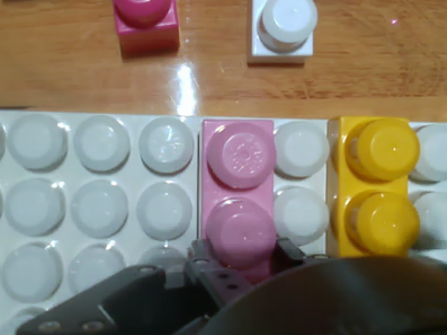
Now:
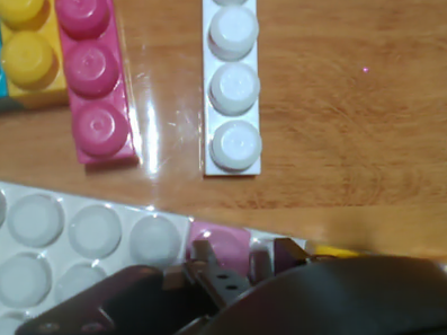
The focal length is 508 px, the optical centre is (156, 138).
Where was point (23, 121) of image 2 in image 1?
[56, 3]
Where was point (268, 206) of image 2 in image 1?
[317, 96]
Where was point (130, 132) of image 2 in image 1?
[173, 2]
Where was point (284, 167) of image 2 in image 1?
[336, 55]
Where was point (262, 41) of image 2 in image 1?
out of view
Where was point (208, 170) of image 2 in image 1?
[255, 51]
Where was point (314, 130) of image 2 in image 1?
[370, 15]
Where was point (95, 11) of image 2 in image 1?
out of view
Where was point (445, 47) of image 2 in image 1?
out of view
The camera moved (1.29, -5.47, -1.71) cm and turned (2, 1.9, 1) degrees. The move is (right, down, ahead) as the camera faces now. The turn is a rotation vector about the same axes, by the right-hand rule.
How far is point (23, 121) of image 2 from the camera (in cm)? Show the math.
Same point in image 1: (56, 3)
Lens distortion: small
Without the rotation = (56, 3) rotated by (-2, -1.9, -1) degrees = (37, 23)
Disparity in y = 23 - 121 = -98 px
Pixels from centre = 23 - 138 = -115 px
Depth = (focal length * move down - pixels from centre * move ahead) / disparity = (508 * (-5.47) - (-115) * (-1.71)) / (-98) = (-2778.76 - 196.65) / (-98) = -2975.41 / (-98) = 30.4 cm
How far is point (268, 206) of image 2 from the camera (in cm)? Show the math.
Same point in image 1: (317, 96)
Lens distortion: small
Without the rotation = (317, 96) rotated by (-2, -1.9, -1) degrees = (298, 112)
Disparity in y = 112 - 206 = -94 px
Pixels from centre = 112 - 138 = -26 px
Depth = (focal length * move down - pixels from centre * move ahead) / disparity = (508 * (-5.47) - (-26) * (-1.71)) / (-94) = (-2778.76 - 44.46) / (-94) = -2823.22 / (-94) = 30.0 cm
